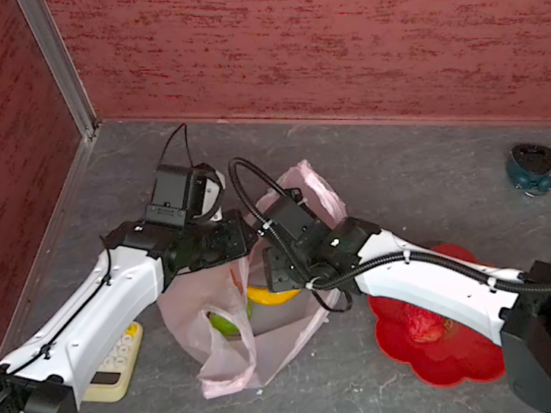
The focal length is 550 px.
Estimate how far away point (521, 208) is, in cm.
110.3
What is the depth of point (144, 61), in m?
1.14
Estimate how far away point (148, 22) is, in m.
1.07
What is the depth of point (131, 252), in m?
0.59
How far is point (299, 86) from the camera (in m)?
1.20
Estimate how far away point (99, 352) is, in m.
0.50
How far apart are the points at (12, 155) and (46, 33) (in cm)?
25.0
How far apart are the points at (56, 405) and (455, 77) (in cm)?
97.8
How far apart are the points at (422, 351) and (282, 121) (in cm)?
60.9
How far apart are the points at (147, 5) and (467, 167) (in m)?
0.72
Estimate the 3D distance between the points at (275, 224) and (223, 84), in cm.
59.2
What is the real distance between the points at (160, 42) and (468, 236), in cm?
72.0
